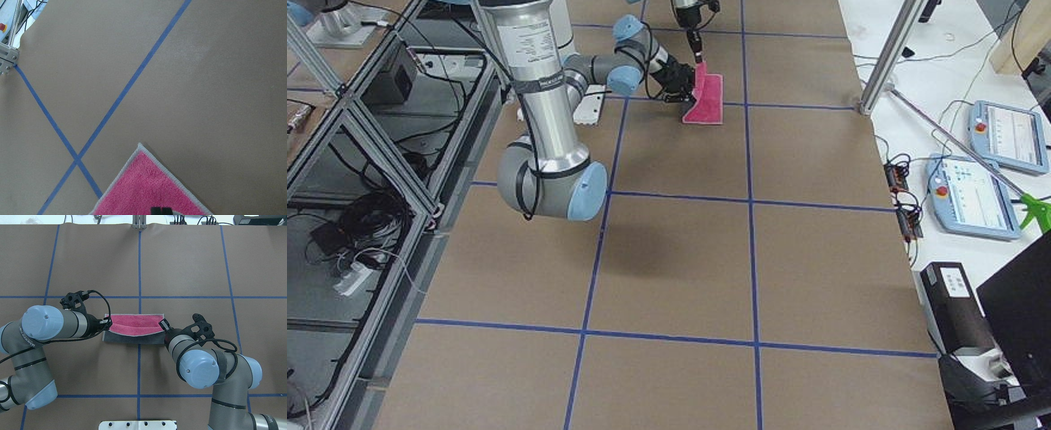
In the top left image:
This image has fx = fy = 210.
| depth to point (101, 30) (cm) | 39 |
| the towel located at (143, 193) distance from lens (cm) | 26 |
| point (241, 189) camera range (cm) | 21 |
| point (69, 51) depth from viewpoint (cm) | 43 |
